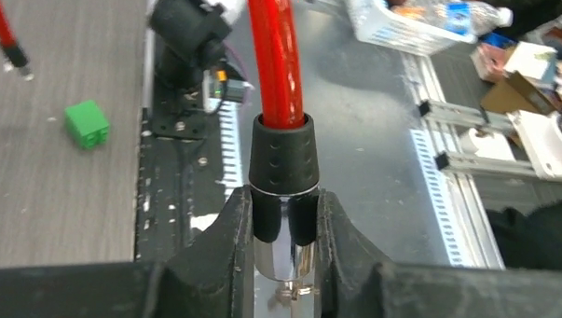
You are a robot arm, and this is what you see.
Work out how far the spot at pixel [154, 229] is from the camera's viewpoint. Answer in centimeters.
46 centimeters.
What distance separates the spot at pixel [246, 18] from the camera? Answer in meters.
0.69 meters.
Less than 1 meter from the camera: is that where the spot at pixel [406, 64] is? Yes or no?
Yes.
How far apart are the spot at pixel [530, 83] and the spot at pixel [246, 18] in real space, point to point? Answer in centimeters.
211 centimeters.
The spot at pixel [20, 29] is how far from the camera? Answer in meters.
0.50 meters.
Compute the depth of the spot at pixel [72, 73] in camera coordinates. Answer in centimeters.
50 centimeters.
